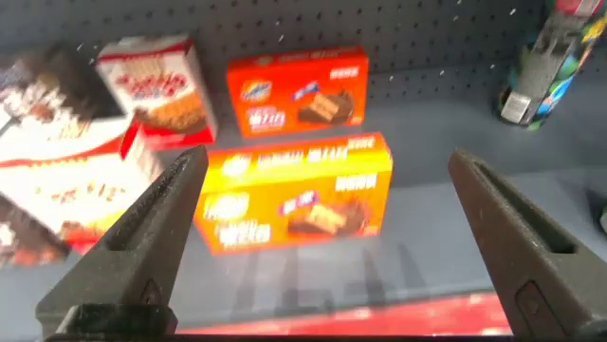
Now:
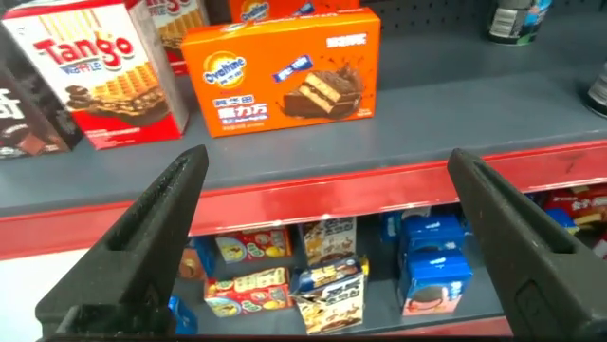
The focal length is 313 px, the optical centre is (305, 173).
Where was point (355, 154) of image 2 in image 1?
[359, 289]
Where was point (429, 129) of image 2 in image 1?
[435, 255]
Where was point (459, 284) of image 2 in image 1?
out of view
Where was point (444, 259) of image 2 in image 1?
hidden
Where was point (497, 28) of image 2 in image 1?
[508, 112]
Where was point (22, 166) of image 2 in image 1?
[14, 284]
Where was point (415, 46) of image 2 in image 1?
[423, 121]
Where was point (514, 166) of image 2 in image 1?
hidden
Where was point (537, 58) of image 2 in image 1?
[547, 149]
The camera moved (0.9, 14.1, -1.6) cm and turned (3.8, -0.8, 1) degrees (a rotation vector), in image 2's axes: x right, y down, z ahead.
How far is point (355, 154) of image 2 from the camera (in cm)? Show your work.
Match in image 1: (359, 289)
Lens distortion: small
Corrected for the turn = (359, 289) rotated by (-3.8, 0.8, -1) degrees = (367, 313)
Shift in y = 313 - 154 = 159 px
Pixels from centre = 313 - 173 = 140 px
Depth = (focal length × move down - pixels from centre × move ahead) / shift = (313 × 14.1 - 140 × (-1.6)) / 159 = (4413.3 - (-224)) / 159 = 4637.3 / 159 = 29.2 cm
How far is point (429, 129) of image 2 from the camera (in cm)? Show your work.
Match in image 1: (435, 255)
Lens distortion: small
Corrected for the turn = (435, 255) rotated by (-3.8, 0.8, -1) degrees = (444, 276)
Shift in y = 276 - 129 = 147 px
Pixels from centre = 276 - 173 = 103 px
Depth = (focal length × move down - pixels from centre × move ahead) / shift = (313 × 14.1 - 103 × (-1.6)) / 147 = (4413.3 - (-164.8)) / 147 = 4578.1 / 147 = 31.1 cm
